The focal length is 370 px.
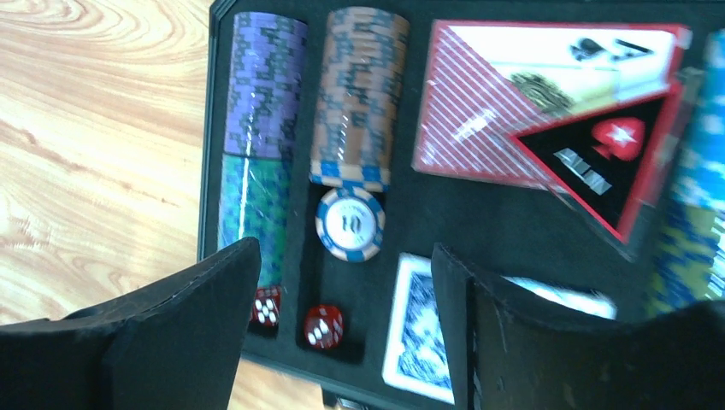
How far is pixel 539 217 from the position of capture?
6.24 inches

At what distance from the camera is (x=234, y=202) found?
186mm

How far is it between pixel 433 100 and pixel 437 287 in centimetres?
7.9

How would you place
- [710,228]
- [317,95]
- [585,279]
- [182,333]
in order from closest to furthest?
[182,333]
[710,228]
[585,279]
[317,95]

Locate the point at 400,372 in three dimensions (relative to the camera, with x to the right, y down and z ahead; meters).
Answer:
(0.021, 0.084, 0.181)

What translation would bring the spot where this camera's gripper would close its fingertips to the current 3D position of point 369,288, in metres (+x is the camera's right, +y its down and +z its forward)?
(0.012, 0.030, 0.055)

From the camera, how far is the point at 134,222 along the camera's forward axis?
0.296 m

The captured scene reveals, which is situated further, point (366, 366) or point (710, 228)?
point (366, 366)

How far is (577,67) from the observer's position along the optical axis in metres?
0.141

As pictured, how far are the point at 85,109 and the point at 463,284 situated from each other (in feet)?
1.095

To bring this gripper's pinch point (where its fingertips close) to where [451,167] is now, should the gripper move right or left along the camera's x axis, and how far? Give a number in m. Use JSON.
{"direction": "right", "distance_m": 0.046}

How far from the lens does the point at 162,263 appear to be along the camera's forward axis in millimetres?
292

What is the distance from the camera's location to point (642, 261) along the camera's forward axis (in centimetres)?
14.8

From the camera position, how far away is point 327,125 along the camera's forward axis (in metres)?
0.166

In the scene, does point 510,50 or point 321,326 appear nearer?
point 510,50

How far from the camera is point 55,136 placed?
30.9 centimetres

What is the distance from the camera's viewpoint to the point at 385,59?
15.9 centimetres

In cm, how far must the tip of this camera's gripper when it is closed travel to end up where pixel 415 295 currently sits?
4.8

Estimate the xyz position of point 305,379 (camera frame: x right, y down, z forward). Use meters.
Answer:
(-0.030, 0.099, 0.205)

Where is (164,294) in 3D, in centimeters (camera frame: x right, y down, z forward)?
(-4.7, 2.2, 8.8)

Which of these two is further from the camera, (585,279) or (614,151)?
(585,279)

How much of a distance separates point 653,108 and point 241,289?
16.0cm

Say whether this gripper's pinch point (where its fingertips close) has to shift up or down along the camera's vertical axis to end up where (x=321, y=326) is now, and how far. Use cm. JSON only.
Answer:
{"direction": "down", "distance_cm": 5.1}

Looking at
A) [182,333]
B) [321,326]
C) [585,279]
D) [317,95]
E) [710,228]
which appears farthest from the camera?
[321,326]

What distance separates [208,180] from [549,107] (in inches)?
6.90

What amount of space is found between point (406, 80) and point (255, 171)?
0.085m

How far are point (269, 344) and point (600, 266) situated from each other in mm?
172
